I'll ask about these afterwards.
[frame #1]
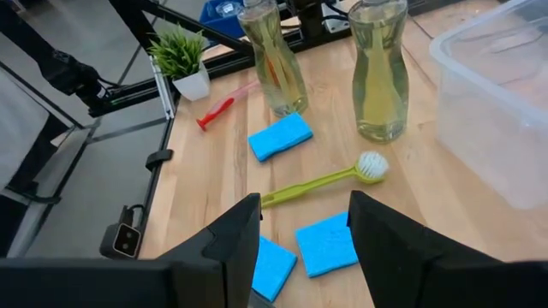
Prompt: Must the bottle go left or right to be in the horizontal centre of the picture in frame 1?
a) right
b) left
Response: b

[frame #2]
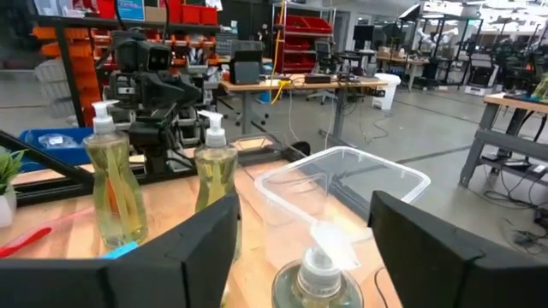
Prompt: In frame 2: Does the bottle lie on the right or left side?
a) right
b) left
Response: b

